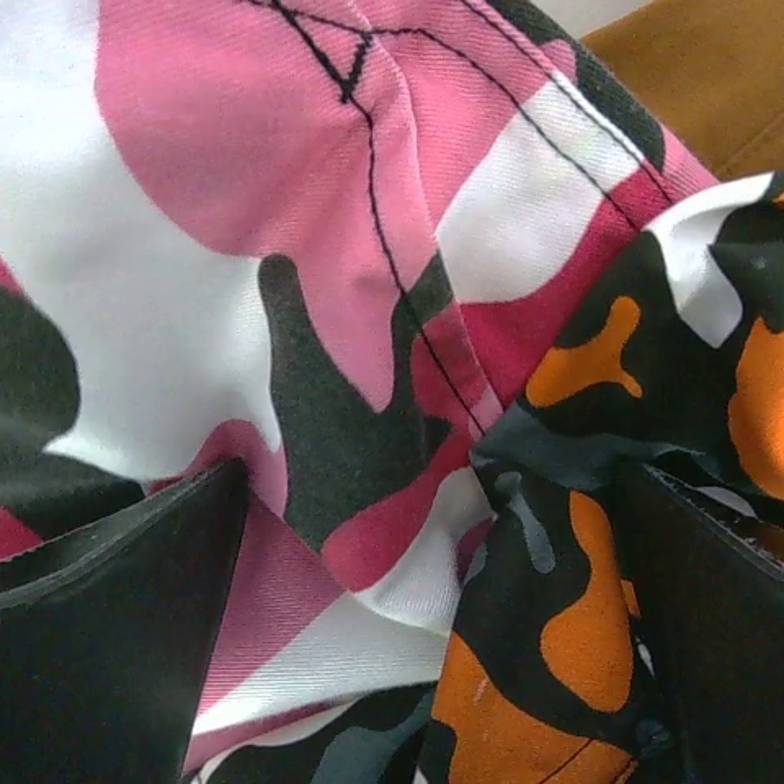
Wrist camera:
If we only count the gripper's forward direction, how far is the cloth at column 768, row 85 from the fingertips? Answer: 7.3 centimeters.
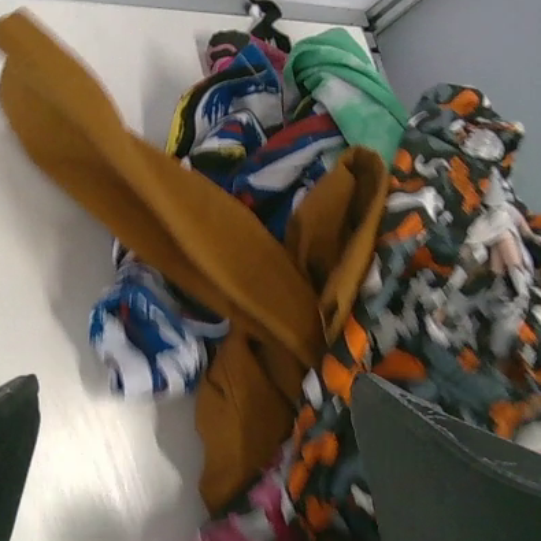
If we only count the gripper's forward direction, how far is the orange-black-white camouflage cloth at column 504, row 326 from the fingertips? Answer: 12.7 centimeters.
